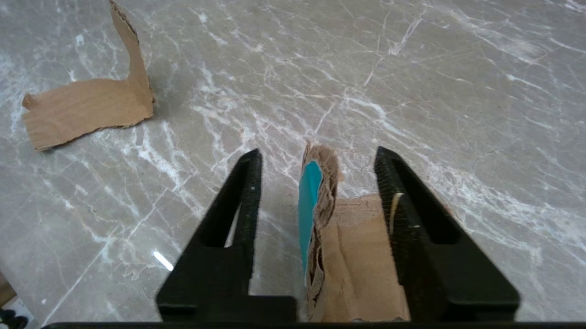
(1) Need depth of the surface at (489, 48) from the camera. Report lengths in inches.
Solution: 10.3 inches.
(2) Say the depth of the surface at (39, 146). Report lengths in inches.
Solution: 6.8 inches.
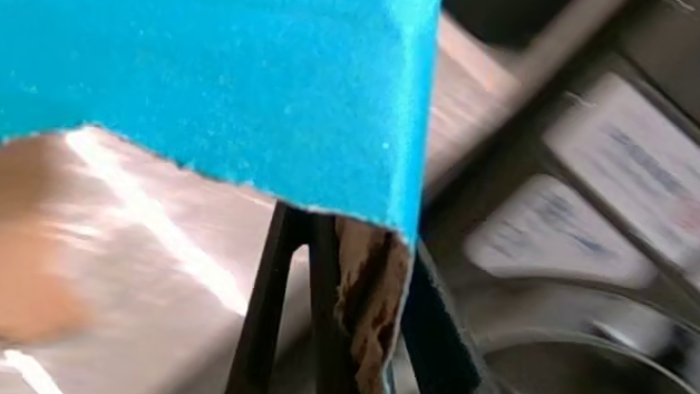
(3) Need depth of the surface at (30, 344) from the camera. Report lengths in inches.
Solution: 12.9 inches.
(4) Say the depth of the surface at (93, 305). Report lengths in inches.
Solution: 14.3 inches.
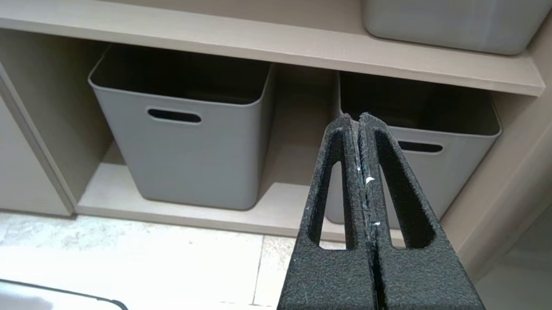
(5) Need depth of the surface at (543, 267) from the camera. Report lengths in inches.
Solution: 18.1 inches.
(6) Say the depth of the surface at (190, 30). Report lengths in inches.
Solution: 20.3 inches.
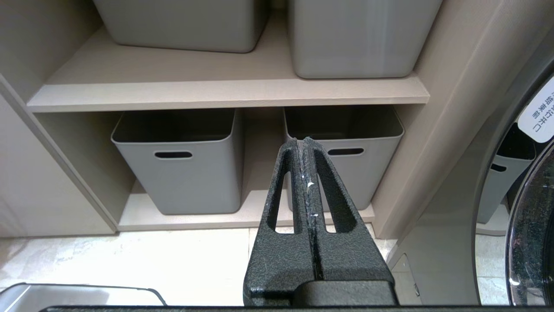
(7) Need depth of the surface at (331, 56) from the camera. Report lengths in inches.
Solution: 19.6 inches.
(8) Say the depth of the surface at (420, 200). Report lengths in inches.
Solution: 25.5 inches.
